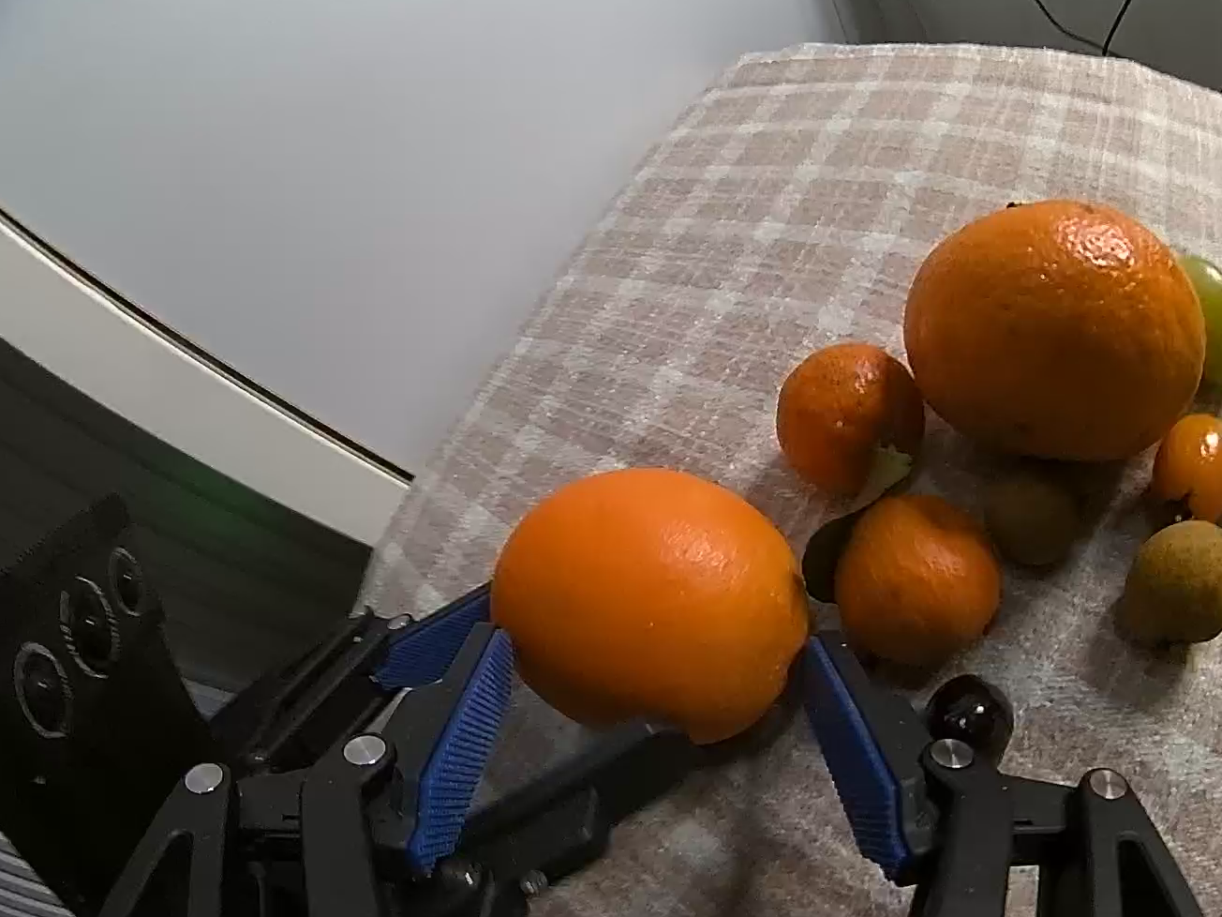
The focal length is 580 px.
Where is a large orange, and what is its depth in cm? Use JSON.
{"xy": [647, 594], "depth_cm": 11.0}
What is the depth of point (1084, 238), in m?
0.078
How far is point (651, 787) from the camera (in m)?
0.099
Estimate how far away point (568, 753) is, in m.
0.161
